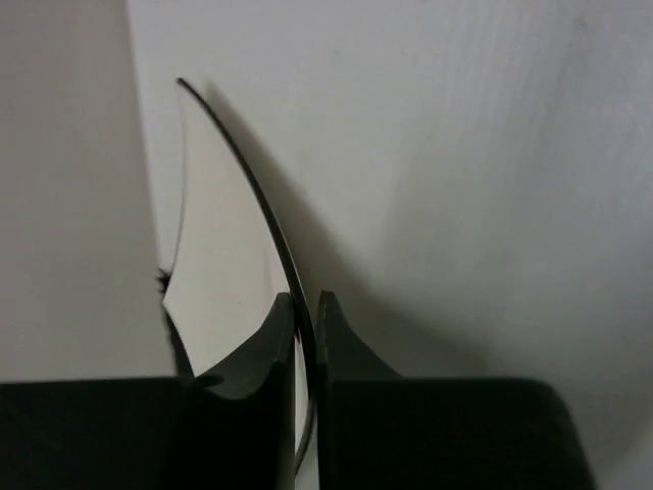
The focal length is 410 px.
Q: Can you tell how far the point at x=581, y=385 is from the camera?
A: 3.5 inches.
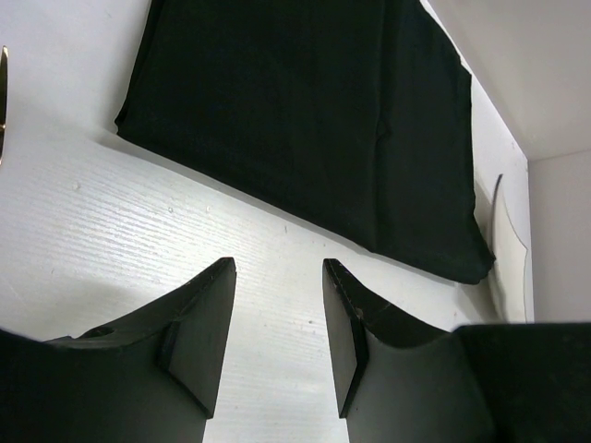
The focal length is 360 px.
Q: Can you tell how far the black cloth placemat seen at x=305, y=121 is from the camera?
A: 10.8 inches.
